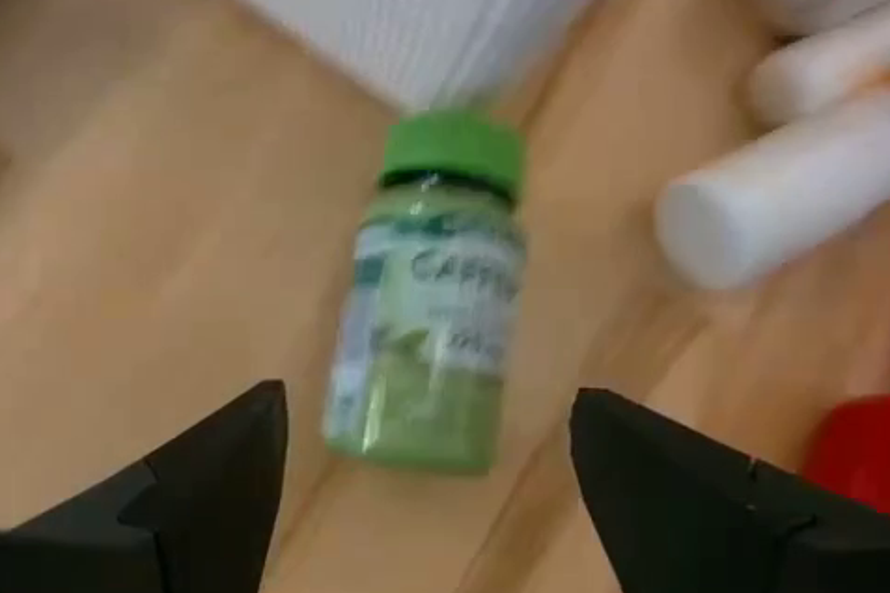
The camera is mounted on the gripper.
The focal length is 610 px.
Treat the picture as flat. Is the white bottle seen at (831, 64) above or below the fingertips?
In the picture, the white bottle seen at (831, 64) is above the fingertips.
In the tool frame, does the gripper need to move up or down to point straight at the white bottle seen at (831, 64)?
It's up in the gripper's frame.
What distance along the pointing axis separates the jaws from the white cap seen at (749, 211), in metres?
0.102 m.
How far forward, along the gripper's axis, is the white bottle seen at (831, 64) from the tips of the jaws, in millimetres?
136 mm along the approach axis.
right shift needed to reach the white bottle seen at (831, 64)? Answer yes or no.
yes
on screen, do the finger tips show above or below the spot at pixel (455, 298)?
In the camera image, the finger tips are below the spot at pixel (455, 298).
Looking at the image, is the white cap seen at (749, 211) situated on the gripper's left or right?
That's right.
